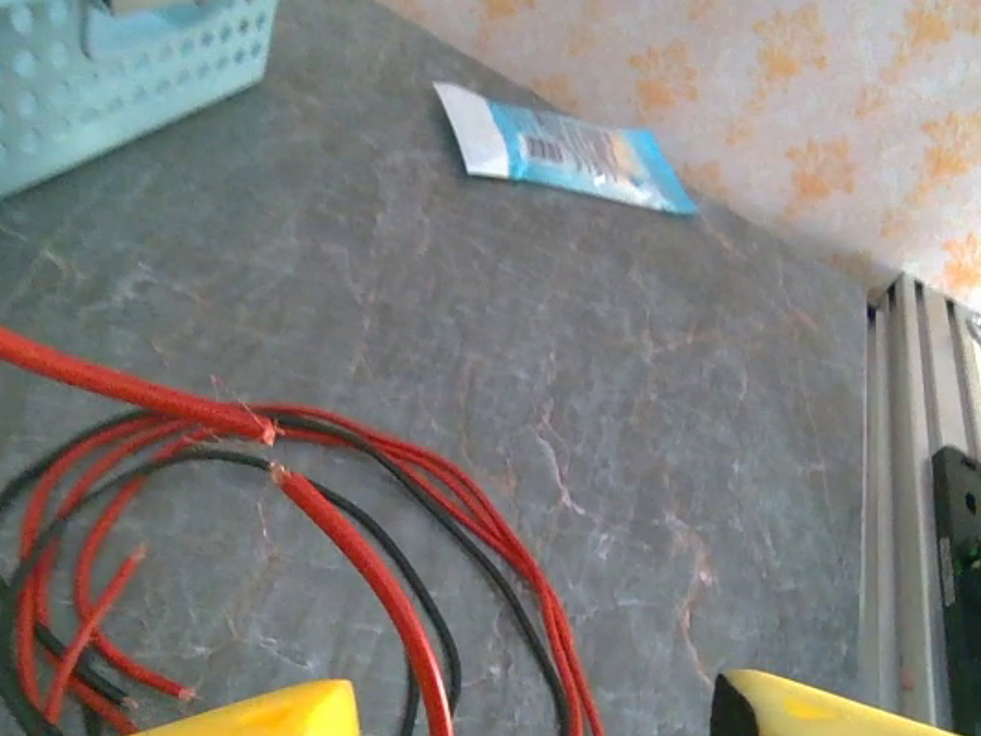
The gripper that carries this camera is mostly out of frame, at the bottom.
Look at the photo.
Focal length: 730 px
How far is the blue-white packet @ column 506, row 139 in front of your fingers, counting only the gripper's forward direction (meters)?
About 0.401 m
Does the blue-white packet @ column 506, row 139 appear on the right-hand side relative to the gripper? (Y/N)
N
